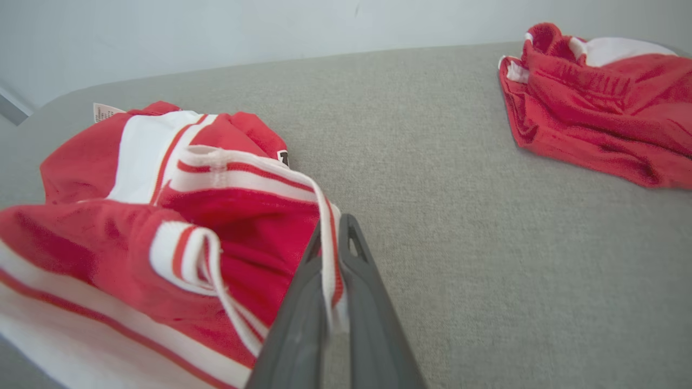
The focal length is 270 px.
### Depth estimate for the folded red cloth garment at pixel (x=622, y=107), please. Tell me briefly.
Maybe 7.2 inches.

